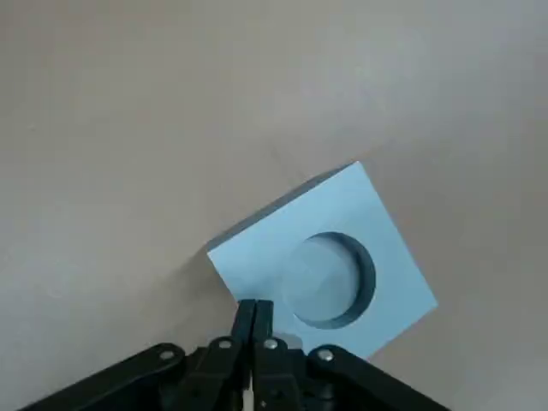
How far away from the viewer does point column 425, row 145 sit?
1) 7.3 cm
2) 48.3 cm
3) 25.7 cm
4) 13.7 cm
3)
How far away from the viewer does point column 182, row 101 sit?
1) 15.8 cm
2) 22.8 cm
2)
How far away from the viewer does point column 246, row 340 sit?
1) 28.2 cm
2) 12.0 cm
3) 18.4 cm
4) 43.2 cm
2)
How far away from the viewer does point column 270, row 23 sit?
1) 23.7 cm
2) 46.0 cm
1)
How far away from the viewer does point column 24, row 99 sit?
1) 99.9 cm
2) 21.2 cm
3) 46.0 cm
2)
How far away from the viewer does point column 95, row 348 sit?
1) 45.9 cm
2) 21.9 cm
2)
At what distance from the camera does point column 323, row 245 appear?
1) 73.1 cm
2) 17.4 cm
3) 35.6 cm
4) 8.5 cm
2)
